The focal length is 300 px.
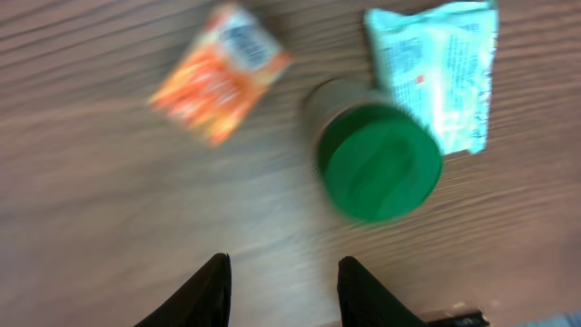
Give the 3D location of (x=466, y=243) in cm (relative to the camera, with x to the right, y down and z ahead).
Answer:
(19.3, 8.8, 31.6)

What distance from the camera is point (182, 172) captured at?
0.232 m

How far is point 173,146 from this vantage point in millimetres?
220

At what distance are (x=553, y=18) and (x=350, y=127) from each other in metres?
0.190

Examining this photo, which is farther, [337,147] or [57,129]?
[57,129]

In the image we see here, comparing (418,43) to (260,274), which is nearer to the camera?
(418,43)

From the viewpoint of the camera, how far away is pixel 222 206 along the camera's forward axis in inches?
9.96

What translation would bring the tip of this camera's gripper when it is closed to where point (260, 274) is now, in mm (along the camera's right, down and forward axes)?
(-28, 80, 206)

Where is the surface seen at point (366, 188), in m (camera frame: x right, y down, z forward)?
(0.041, 0.014, 0.154)

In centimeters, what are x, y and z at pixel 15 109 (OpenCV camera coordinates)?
(-18.0, -3.5, 19.3)

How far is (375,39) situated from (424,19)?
28 mm

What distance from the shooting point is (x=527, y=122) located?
0.248 metres

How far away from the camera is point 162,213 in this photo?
24.9 cm

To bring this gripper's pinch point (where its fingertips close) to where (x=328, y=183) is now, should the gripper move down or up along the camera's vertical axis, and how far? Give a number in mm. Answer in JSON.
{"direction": "up", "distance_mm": 24}

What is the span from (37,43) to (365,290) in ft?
0.737

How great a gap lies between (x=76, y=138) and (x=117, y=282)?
0.152 m

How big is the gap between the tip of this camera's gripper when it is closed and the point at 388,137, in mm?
82

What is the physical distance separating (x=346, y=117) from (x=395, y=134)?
0.025 metres

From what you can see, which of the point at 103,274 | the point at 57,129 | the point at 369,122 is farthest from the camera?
the point at 103,274

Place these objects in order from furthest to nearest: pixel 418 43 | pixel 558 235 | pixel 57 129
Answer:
pixel 558 235 > pixel 57 129 > pixel 418 43

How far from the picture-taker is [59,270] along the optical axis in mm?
266

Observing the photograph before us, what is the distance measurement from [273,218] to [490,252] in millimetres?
253

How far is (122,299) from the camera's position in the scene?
295mm

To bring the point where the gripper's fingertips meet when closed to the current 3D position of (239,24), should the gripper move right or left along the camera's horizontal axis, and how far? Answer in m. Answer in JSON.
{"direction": "left", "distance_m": 0.027}

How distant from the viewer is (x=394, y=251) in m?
0.308

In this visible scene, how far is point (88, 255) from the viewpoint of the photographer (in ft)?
0.858

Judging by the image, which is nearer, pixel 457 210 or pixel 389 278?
pixel 457 210
